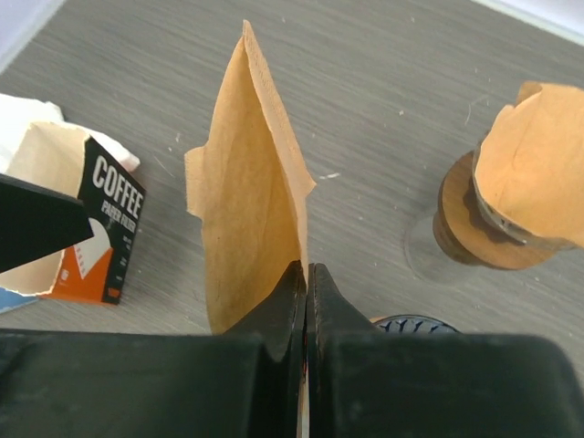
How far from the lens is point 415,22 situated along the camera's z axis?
52.1 cm

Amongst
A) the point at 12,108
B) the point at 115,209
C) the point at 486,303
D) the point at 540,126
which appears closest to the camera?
the point at 540,126

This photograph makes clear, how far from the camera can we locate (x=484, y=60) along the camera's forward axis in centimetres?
50.1

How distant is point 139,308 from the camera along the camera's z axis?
0.421 m

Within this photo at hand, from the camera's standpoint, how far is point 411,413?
29 mm

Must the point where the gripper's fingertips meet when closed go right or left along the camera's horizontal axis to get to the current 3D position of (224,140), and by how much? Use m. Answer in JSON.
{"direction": "left", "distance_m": 0.025}

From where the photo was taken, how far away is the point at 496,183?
281mm

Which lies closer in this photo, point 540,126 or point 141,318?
point 540,126

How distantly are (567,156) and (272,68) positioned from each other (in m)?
0.357

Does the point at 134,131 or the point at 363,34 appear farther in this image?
the point at 363,34

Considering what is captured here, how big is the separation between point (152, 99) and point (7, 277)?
270 mm

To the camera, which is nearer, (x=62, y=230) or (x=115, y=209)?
(x=62, y=230)

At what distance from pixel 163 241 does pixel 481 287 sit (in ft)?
1.151

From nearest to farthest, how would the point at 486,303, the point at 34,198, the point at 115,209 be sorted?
the point at 34,198 → the point at 115,209 → the point at 486,303

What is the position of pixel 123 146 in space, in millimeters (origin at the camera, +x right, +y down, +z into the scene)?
(-198, -85, 477)

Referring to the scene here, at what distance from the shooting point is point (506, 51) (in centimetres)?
50.4

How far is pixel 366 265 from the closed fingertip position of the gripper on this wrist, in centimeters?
29.0

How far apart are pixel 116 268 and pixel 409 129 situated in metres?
0.364

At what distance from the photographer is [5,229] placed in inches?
4.51

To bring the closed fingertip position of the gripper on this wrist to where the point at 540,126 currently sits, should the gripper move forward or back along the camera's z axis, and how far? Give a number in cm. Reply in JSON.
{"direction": "forward", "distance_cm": 10.2}

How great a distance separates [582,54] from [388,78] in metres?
0.266

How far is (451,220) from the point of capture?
29.1 cm

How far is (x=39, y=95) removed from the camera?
50.1 centimetres

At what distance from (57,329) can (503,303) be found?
1.542ft

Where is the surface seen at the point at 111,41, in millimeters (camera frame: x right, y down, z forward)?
(-231, -229, 522)

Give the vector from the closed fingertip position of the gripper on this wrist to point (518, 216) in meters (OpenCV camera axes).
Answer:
(0.165, -0.022, 0.137)

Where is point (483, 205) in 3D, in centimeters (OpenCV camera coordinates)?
(11.7, -0.8, 23.5)
